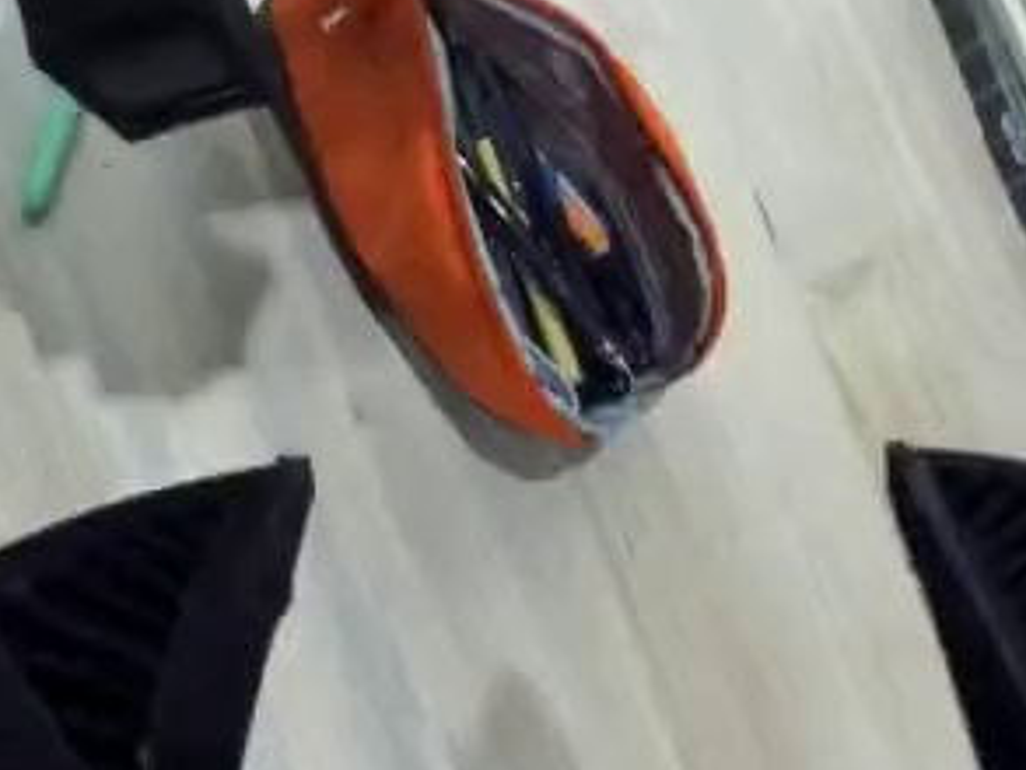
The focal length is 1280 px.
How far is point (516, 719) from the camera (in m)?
0.516
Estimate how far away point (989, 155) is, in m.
0.652
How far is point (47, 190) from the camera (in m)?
0.493
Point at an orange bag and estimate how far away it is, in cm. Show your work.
Pixel: (421, 43)
Edge pixels: (355, 258), (620, 63)
Span in the image = √((620 − 355)² + (258 − 63)²) = 329 px
True span ≈ 13.0 cm
Depth = focal length × true span / span in the image = 1280 × 13.0 / 329 = 50.6 cm
